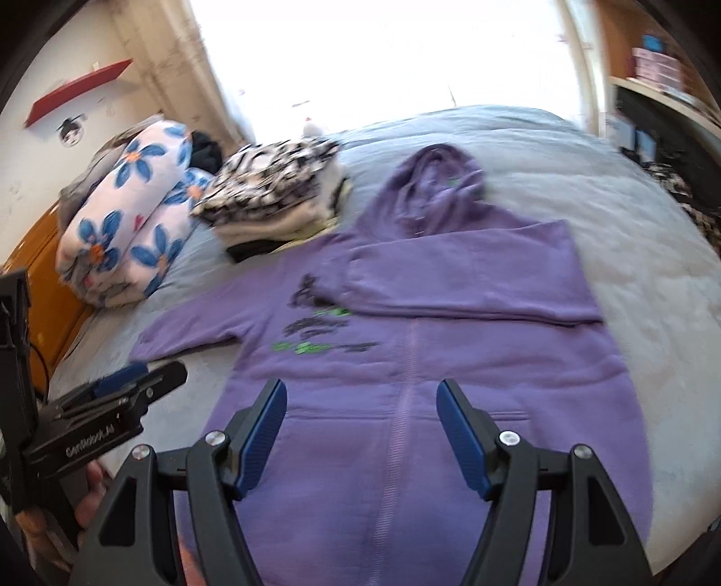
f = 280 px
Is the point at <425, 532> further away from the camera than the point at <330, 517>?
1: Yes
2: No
2
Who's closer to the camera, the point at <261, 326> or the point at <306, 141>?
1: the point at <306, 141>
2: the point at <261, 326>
2
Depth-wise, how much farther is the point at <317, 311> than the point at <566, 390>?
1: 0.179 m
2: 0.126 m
1
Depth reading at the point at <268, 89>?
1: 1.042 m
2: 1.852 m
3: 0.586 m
1
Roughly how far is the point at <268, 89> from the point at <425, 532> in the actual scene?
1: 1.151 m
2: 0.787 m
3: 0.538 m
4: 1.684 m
4
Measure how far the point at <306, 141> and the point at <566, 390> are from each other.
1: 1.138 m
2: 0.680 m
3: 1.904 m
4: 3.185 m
2
